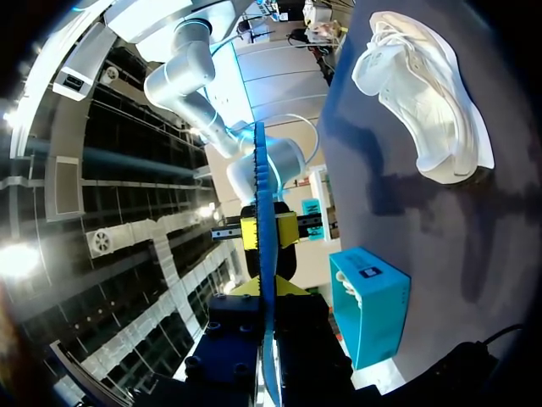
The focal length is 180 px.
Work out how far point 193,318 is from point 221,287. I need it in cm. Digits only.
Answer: 226
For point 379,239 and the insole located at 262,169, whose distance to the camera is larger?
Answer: point 379,239
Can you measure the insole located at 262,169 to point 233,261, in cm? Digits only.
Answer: 807
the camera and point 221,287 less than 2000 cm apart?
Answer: Yes.
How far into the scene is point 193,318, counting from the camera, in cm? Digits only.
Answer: 493
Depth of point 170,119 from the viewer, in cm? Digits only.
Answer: 559
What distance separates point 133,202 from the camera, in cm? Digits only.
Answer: 402
